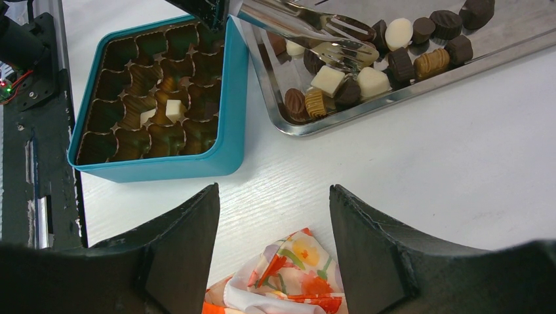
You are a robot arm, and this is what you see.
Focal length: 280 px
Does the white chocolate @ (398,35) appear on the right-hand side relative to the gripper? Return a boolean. True
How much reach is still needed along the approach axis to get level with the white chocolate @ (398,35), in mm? 207
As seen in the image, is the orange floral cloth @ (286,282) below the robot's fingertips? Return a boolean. True
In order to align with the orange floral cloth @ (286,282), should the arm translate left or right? right
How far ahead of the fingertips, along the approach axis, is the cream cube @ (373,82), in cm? 16.2
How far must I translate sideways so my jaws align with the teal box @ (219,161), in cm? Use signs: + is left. 5.5
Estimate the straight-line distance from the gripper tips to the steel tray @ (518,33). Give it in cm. 31.3
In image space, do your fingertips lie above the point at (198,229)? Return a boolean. True
